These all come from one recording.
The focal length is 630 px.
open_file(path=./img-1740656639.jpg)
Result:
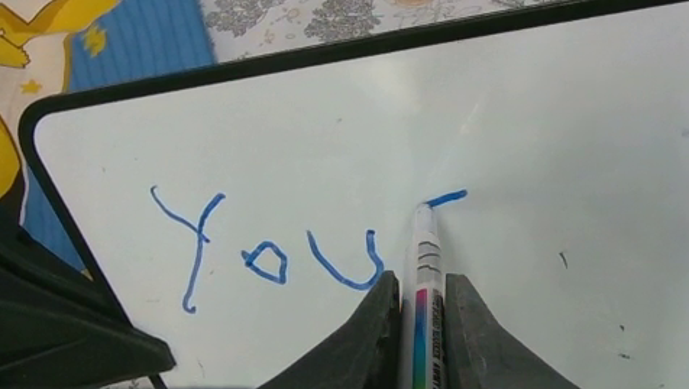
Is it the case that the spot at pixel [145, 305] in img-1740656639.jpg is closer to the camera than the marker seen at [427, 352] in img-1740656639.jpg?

No

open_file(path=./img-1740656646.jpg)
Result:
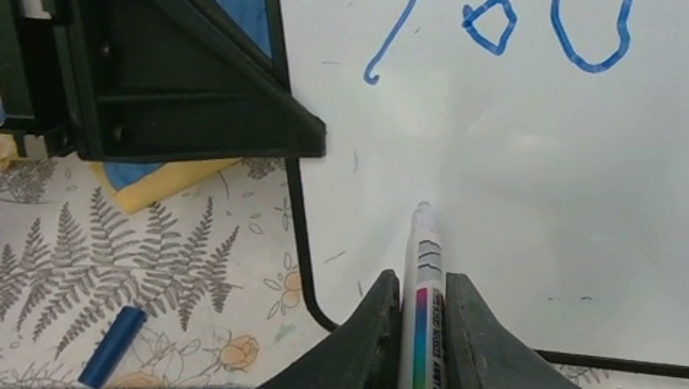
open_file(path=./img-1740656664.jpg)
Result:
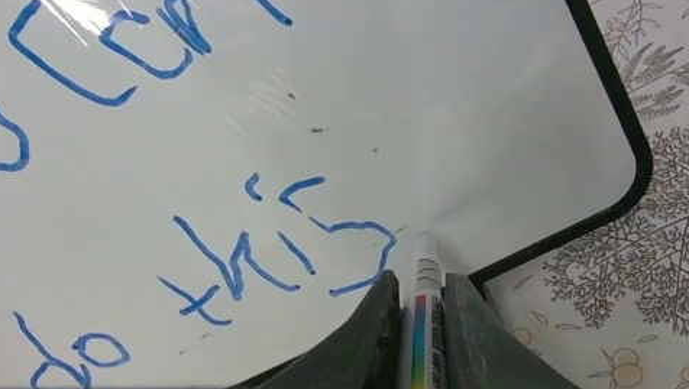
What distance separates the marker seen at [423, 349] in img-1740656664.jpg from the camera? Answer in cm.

Approx. 11.2cm

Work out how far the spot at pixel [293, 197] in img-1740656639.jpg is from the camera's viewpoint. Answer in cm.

Approx. 22.6cm

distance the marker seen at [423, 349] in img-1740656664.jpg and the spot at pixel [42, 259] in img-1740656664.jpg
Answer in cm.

Approx. 17.6cm

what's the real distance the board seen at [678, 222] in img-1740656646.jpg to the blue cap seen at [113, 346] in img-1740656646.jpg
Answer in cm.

Approx. 26.5cm

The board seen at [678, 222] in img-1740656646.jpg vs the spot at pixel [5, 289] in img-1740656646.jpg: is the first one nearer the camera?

Yes

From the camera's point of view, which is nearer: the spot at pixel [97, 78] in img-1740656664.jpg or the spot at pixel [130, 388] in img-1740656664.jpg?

The spot at pixel [97, 78] in img-1740656664.jpg

